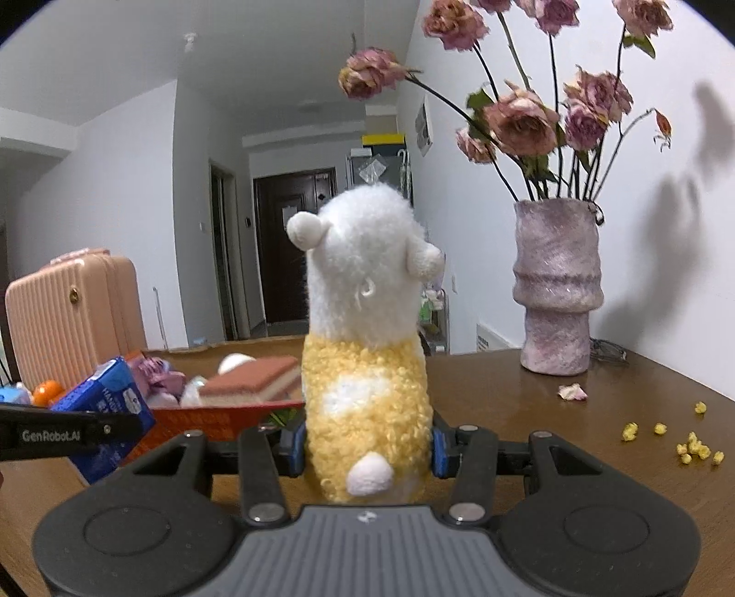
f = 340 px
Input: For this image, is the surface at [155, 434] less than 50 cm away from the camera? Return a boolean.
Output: true
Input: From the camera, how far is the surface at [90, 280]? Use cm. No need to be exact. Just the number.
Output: 39
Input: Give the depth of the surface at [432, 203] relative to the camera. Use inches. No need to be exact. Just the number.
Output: 84
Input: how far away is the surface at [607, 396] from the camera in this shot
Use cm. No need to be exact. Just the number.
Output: 34
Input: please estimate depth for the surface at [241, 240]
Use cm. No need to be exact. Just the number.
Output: 398
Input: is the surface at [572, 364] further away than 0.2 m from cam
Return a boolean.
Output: true
